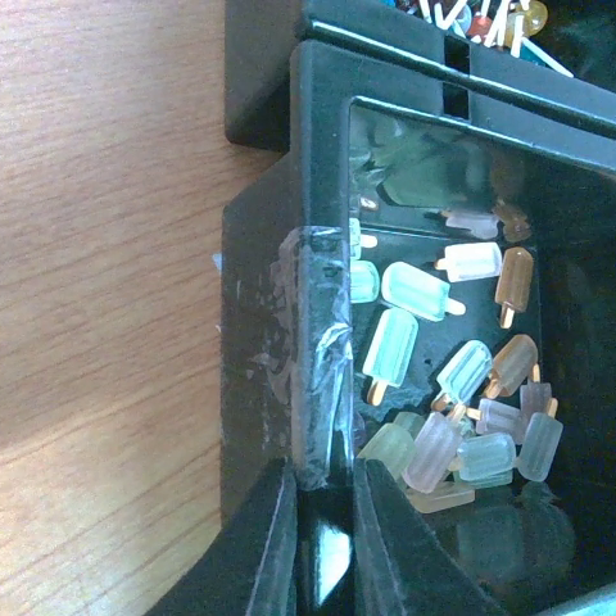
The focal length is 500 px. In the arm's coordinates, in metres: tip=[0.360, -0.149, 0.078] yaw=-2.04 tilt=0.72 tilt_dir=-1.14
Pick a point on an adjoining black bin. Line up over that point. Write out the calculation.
Adjoining black bin: at (605, 544)
Where the gripper would land: (326, 491)
Error right in the image ≈ 0.104 m
Error up in the image ≈ -0.030 m
Image right, in the arm's axes = (cos(yaw), sin(yaw)) = (cos(-2.04), sin(-2.04)) = (-0.452, -0.892)
Image up, in the arm's axes = (-sin(yaw), cos(yaw)) = (0.892, -0.452)
Move = error right × image right + error up × image up = 0.104 × (-0.452, -0.892) + (-0.030) × (0.892, -0.452) = (-0.074, -0.079) m
Goal = tip + move = (0.360, -0.149) + (-0.074, -0.079) = (0.286, -0.228) m
Length of the move = √((-0.074)² + (-0.079)²) = 0.108 m
Lined up before moving (within 0.02 m)? 0.108 ≥ 0.02, so no
